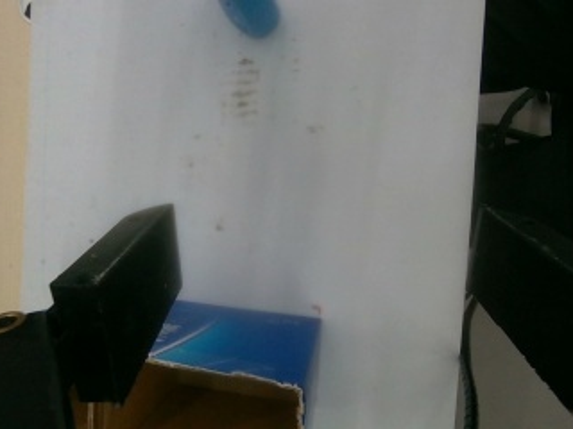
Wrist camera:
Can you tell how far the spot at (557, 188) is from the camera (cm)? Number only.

46.7

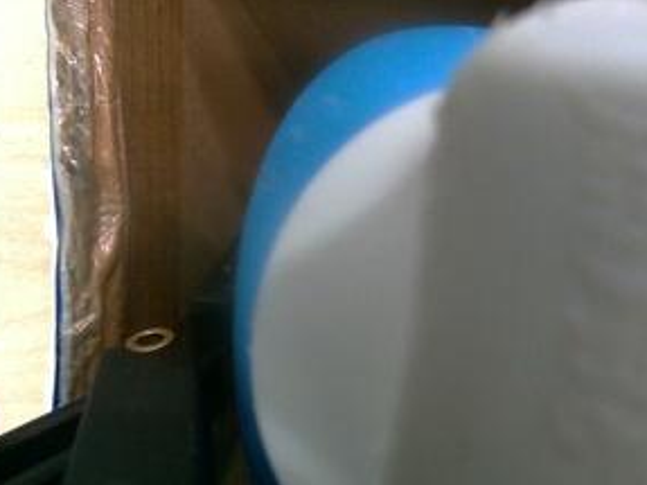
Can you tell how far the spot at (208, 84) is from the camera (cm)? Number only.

10.3

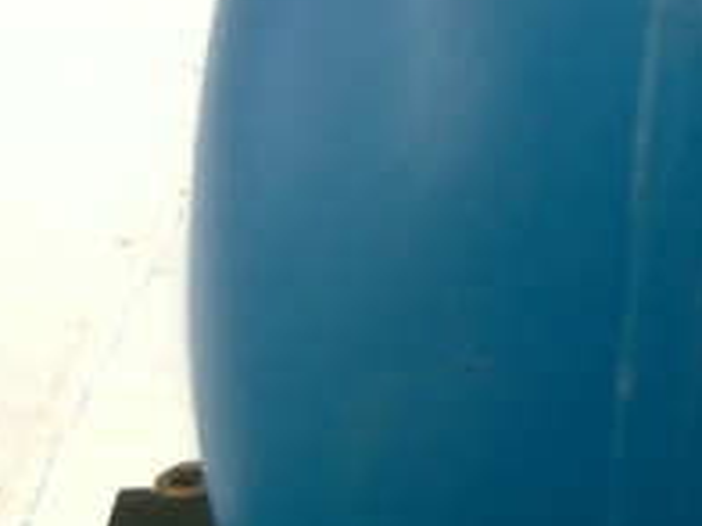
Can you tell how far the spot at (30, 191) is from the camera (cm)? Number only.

27.1

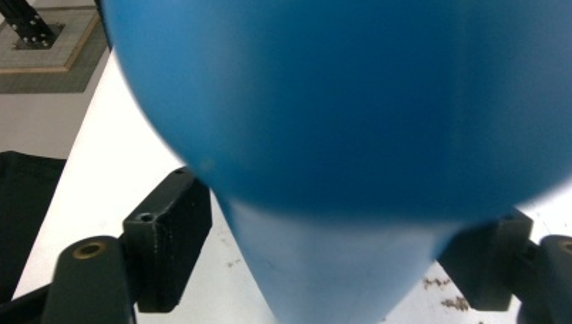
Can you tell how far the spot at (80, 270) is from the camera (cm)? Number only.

6.0

